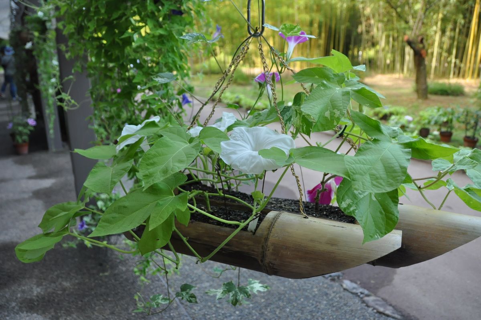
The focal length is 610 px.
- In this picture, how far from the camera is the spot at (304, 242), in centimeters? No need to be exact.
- From where the picture was taken, the spot at (304, 242) is about 80cm away.
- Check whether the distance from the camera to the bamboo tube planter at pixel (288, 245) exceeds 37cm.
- yes
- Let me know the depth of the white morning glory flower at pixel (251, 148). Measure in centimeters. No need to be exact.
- The range from the camera to the white morning glory flower at pixel (251, 148) is 86cm.
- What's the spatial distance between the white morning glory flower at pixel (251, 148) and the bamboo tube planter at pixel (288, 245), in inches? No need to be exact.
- A straight line from the white morning glory flower at pixel (251, 148) to the bamboo tube planter at pixel (288, 245) would be 6in long.
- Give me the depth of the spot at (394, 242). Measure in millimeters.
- In this image, the depth of the spot at (394, 242) is roughly 767mm.
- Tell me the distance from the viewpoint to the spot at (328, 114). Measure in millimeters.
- The camera sees the spot at (328, 114) at a depth of 815mm.
